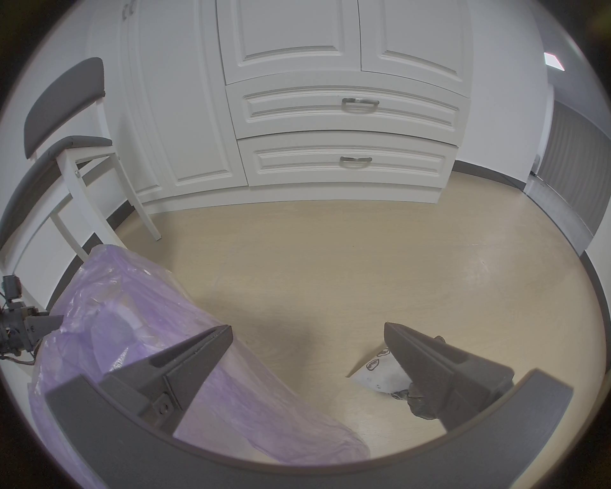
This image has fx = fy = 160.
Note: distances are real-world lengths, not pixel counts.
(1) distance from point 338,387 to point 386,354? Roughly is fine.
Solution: 99 mm
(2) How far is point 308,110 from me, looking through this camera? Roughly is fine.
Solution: 399 mm
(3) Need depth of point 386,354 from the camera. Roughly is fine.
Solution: 225 mm
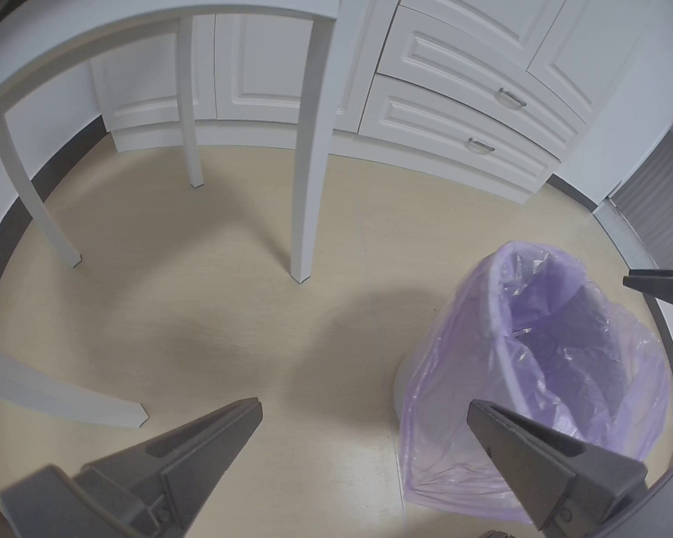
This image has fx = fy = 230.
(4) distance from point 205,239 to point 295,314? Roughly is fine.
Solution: 239 mm
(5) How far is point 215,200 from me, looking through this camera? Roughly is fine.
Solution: 485 mm
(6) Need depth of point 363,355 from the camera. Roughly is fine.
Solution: 336 mm
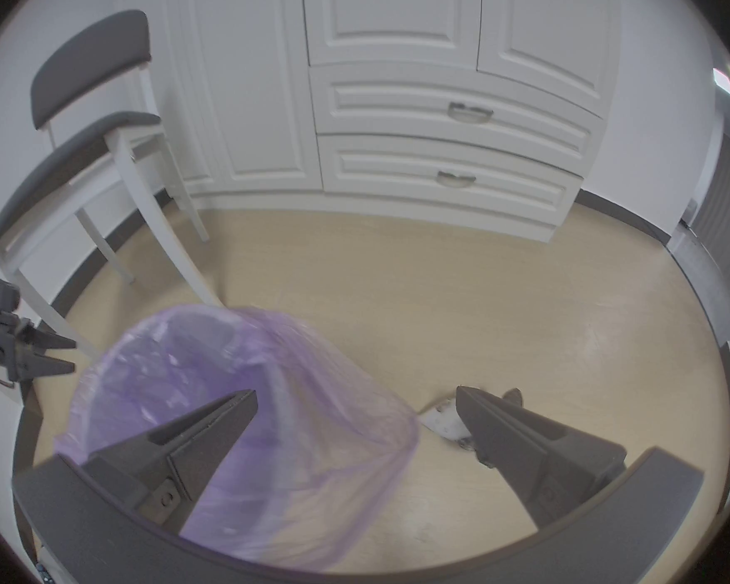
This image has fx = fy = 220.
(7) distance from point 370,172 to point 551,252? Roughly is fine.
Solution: 656 mm
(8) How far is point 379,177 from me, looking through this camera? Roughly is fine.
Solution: 585 mm
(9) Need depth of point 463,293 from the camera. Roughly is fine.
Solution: 489 mm
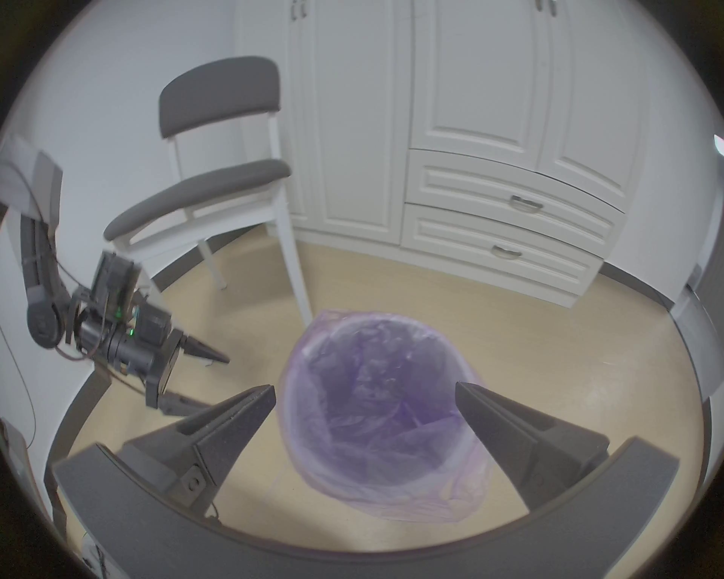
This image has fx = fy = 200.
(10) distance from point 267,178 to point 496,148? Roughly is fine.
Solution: 603 mm
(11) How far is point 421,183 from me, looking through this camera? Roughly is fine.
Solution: 578 mm
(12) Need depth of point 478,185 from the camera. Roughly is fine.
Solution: 502 mm
